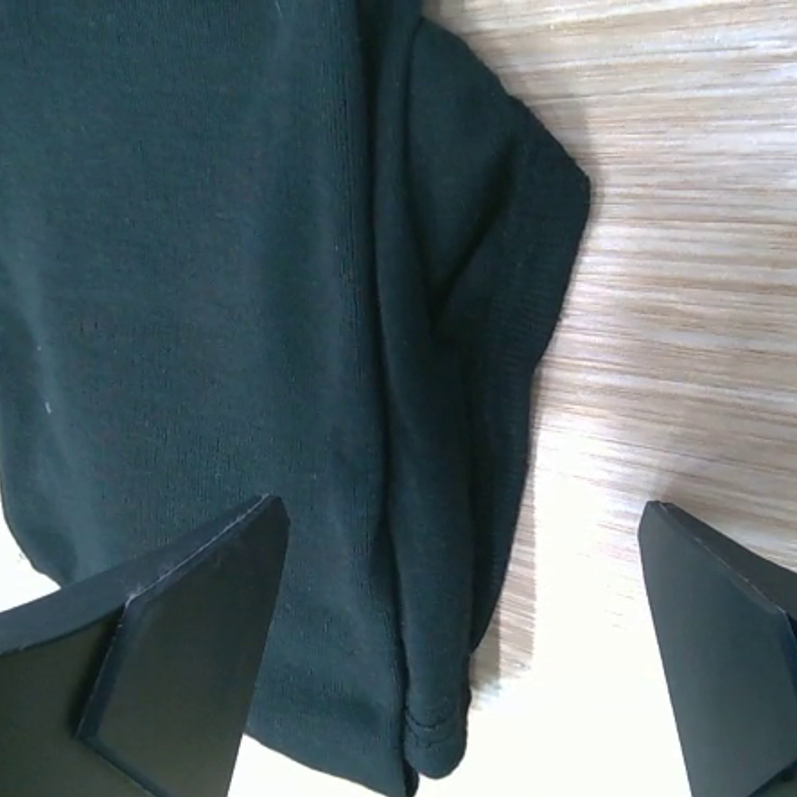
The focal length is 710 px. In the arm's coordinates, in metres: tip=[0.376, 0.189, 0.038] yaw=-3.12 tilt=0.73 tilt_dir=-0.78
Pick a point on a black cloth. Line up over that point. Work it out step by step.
Black cloth: pixel (259, 241)
Going straight down, the gripper lands at: (503, 480)
Gap right in the picture ≈ -0.049 m
Gap up in the picture ≈ 0.054 m
Picture right, in the arm's axes = (cos(yaw), sin(yaw)) = (cos(-3.12), sin(-3.12)) = (-1.000, -0.022)
Picture up, in the arm's axes = (-sin(yaw), cos(yaw)) = (0.022, -1.000)
Move = gap right * picture right + gap up * picture up = -0.049 * (-1.000, -0.022) + 0.054 * (0.022, -1.000) = (0.050, -0.053) m
Goal = tip + move = (0.376, 0.189) + (0.050, -0.053) = (0.426, 0.136) m
Distance to move = sqrt(0.050^2 + (-0.053)^2) = 0.073 m
Lined up already (within 0.02 m)? 0.073 >= 0.02, so no
